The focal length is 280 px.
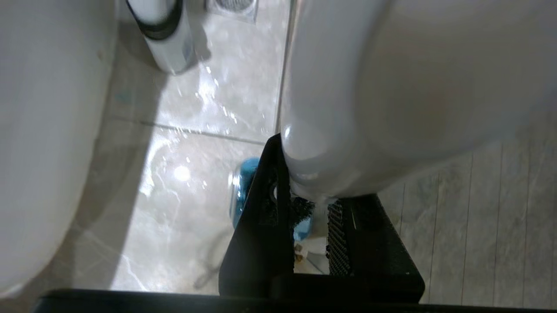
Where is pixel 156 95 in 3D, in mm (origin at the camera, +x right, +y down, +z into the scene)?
(-223, -107, 511)

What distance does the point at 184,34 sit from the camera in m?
0.422

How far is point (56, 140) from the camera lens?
1.266 ft

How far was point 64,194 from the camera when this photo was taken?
1.408 ft

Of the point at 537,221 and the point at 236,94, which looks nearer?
the point at 236,94

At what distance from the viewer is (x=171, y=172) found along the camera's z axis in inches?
19.73

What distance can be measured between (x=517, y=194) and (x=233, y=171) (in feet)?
2.176

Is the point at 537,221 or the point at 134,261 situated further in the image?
the point at 537,221

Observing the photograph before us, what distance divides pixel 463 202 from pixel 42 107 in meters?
0.770

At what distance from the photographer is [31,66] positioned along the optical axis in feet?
1.052

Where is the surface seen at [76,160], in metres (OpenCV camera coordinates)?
(-0.319, 0.009, 0.439)

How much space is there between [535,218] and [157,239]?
32.85 inches

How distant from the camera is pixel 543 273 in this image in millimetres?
635

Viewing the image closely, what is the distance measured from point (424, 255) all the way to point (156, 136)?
584 mm

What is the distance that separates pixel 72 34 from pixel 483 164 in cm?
82.0

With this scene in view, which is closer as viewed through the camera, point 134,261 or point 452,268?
point 134,261

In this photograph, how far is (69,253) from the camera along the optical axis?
0.456 meters

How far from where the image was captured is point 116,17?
19.65 inches

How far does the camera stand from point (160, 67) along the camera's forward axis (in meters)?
0.499

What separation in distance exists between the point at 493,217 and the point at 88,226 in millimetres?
822

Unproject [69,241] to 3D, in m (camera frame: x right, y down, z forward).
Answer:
(-0.345, 0.142, 0.458)
